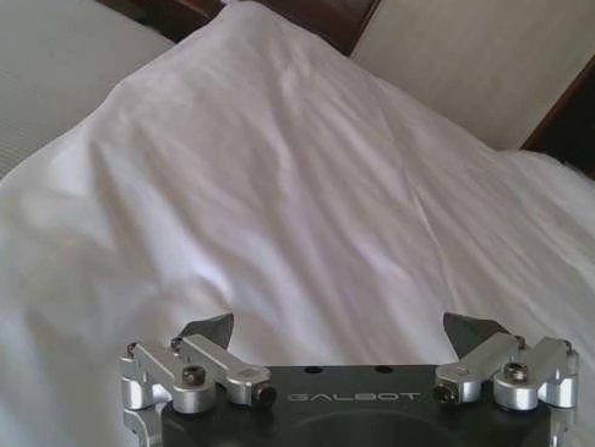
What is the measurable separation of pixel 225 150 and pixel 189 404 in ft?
1.304

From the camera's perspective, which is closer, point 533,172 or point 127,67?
point 127,67

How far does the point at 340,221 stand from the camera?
1.680ft

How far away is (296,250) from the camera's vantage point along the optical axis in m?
0.420

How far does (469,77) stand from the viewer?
3361mm

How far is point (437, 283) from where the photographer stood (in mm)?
492

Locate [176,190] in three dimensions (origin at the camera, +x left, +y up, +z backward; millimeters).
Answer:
(100, 28, -404)

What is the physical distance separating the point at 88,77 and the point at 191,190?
1.988ft

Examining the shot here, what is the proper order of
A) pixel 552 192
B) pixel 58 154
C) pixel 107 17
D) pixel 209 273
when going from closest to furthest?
1. pixel 209 273
2. pixel 58 154
3. pixel 107 17
4. pixel 552 192

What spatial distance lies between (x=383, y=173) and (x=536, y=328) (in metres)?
0.288

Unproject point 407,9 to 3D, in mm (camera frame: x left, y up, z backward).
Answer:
(-731, 1428, -3154)

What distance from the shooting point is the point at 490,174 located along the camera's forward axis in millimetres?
1071

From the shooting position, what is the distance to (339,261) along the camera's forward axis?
44.8cm

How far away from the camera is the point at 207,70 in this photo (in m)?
0.732

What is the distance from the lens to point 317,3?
2.707 meters

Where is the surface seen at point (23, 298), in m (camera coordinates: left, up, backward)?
(0.136, -0.037, -0.244)

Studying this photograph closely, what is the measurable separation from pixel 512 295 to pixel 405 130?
1.684 ft

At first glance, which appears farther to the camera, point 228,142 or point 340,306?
point 228,142

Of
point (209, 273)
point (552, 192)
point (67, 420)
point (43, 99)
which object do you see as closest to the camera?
point (67, 420)

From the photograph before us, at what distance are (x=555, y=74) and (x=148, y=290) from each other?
375.1 centimetres

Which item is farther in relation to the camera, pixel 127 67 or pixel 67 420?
pixel 127 67

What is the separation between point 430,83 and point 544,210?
2568 mm

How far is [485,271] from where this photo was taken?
60.9cm
